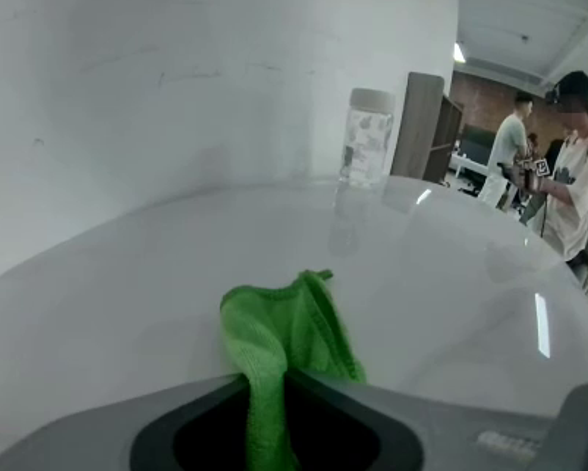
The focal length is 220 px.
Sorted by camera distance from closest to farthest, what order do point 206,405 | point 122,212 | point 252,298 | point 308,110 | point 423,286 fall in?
1. point 206,405
2. point 252,298
3. point 423,286
4. point 122,212
5. point 308,110

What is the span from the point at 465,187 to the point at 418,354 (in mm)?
4855

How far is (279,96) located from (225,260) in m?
0.327

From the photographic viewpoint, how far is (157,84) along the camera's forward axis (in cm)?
22.2

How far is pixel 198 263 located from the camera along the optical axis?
0.184 meters

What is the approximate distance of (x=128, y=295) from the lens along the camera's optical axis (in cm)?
14.5

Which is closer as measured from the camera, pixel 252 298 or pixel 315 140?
pixel 252 298

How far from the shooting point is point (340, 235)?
238mm

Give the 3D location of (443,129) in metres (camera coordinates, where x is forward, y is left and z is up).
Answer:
(0.956, -0.732, 0.530)

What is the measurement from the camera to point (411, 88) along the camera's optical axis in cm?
73.5

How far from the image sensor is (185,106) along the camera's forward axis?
260 millimetres

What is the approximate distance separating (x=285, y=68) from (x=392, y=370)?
0.452 meters

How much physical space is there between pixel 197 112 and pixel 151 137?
7.3 cm

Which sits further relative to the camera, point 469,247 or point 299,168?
point 299,168

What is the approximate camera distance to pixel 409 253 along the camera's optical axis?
22.2 cm

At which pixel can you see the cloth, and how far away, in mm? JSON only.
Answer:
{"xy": [276, 374], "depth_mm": 89}

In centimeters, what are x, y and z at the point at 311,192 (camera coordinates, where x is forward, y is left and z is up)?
(32.9, -2.6, 6.3)

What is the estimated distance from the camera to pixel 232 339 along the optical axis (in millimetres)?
103
